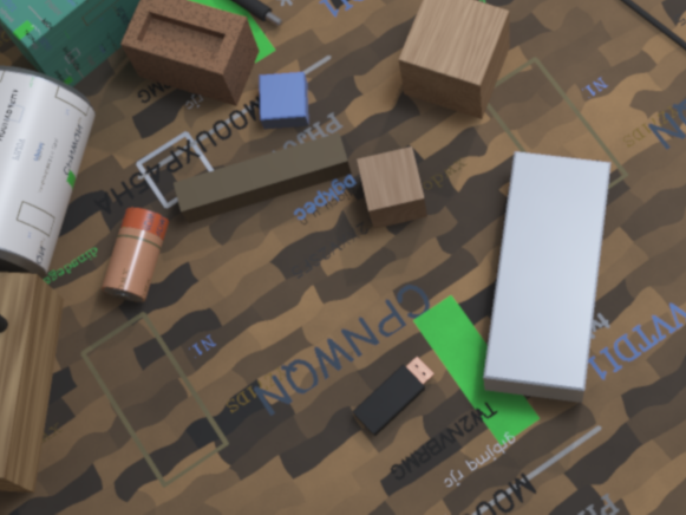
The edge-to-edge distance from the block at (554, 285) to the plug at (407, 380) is 3 centimeters.
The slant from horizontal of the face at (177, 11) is 0 deg.
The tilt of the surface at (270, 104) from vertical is 90 deg.
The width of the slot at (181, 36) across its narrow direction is 2 centimeters.
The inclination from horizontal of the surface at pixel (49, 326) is 90 deg.
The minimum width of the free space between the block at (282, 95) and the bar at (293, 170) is 2 centimeters.
